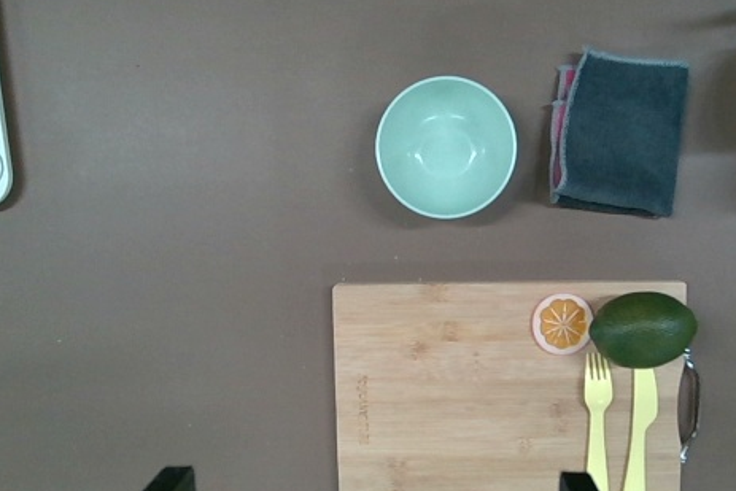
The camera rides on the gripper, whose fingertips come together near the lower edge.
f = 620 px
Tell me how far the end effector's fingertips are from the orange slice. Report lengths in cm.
about 43.0 cm

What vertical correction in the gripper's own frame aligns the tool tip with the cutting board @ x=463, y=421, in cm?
down by 14.2 cm

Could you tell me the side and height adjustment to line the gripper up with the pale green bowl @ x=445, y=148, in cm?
right by 3.5 cm / up by 11.6 cm

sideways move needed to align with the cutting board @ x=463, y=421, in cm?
right by 5.3 cm

